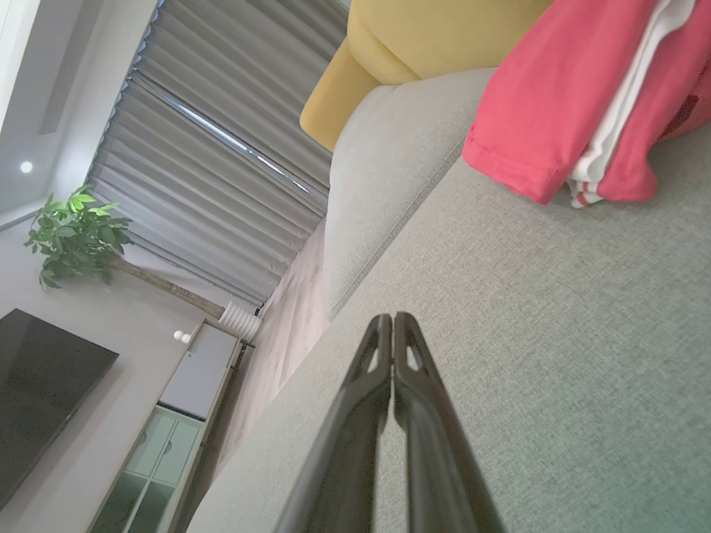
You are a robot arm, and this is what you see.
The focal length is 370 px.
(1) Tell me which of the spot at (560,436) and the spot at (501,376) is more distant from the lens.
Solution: The spot at (501,376) is further away.
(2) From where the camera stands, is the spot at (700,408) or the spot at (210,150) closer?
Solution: Should be the spot at (700,408).
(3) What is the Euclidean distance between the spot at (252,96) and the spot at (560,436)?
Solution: 12.4 feet
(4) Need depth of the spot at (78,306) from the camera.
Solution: About 9.6 feet from the camera.
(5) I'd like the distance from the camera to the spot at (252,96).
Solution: Close to 11.2 feet.
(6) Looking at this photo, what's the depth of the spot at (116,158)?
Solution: The camera is 11.8 feet from the spot at (116,158).
